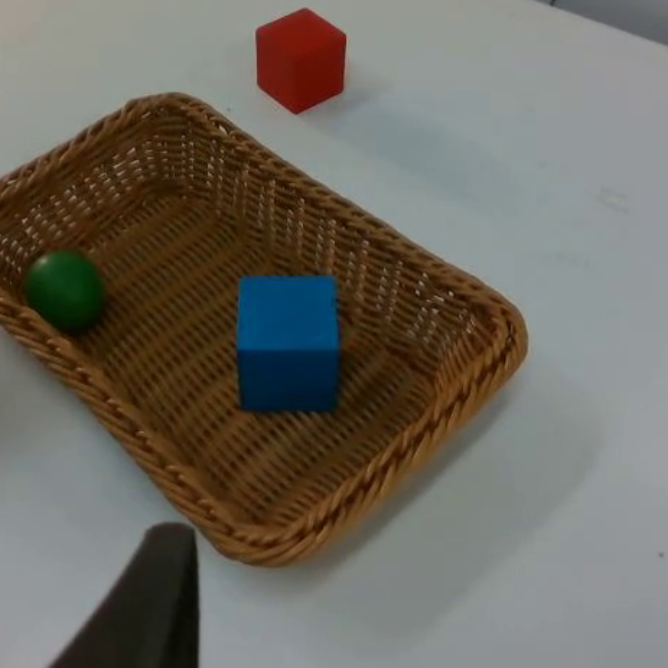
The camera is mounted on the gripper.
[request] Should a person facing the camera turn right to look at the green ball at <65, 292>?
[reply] yes
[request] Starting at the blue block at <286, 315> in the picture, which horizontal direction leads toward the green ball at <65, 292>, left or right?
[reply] left
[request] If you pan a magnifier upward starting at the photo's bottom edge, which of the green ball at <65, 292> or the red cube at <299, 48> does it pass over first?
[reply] the green ball
